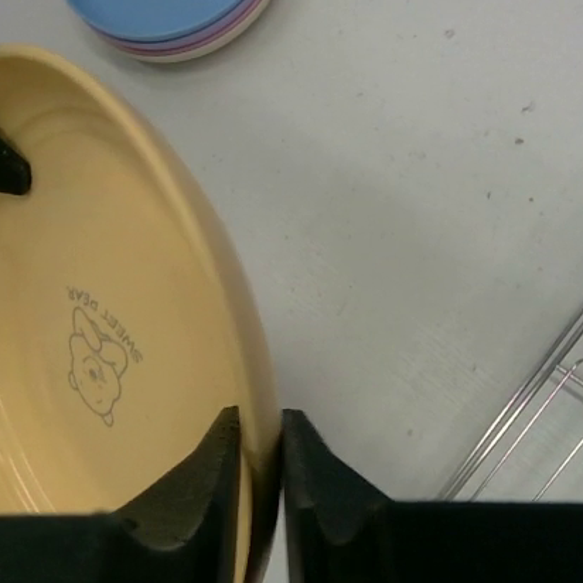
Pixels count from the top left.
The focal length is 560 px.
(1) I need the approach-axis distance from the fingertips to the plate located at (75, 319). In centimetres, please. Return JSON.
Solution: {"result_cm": 5.8}
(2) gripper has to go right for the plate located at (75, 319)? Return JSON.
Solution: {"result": false}
